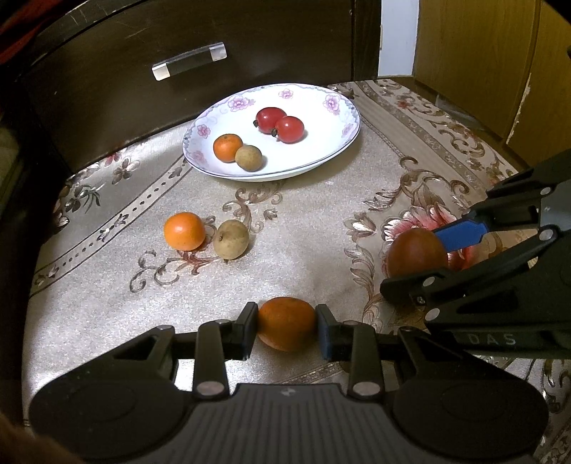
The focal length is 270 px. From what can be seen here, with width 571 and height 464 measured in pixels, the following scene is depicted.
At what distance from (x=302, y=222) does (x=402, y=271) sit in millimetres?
91

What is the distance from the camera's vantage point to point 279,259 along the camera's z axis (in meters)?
0.193

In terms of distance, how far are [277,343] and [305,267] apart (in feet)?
0.225

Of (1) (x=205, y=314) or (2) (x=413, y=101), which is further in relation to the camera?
(2) (x=413, y=101)

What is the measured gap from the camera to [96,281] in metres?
0.195

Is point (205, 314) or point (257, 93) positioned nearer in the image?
point (205, 314)

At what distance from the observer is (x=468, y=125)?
0.610 m

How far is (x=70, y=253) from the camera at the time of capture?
0.711ft

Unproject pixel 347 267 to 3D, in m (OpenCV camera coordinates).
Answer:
(0.042, 0.015, 0.184)

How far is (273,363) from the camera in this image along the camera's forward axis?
0.496ft

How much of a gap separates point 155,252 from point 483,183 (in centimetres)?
31.8

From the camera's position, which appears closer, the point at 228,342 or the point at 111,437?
the point at 111,437

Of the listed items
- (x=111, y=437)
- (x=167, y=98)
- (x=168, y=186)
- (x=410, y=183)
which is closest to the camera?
(x=111, y=437)

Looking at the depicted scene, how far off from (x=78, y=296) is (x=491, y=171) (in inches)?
17.13

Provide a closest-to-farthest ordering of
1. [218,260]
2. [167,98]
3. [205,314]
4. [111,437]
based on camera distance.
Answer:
1. [111,437]
2. [205,314]
3. [218,260]
4. [167,98]

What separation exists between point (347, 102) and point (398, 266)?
0.194 meters

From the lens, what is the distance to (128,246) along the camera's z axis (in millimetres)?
215

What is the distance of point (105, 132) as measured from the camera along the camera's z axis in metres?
0.274

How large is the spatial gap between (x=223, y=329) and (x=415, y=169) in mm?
224

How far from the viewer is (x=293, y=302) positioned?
139 millimetres

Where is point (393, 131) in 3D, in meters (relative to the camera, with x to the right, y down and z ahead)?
(0.122, -0.132, 0.267)

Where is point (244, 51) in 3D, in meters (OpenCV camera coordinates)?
(-0.053, -0.244, 0.263)

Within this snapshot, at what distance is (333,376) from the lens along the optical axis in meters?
0.143
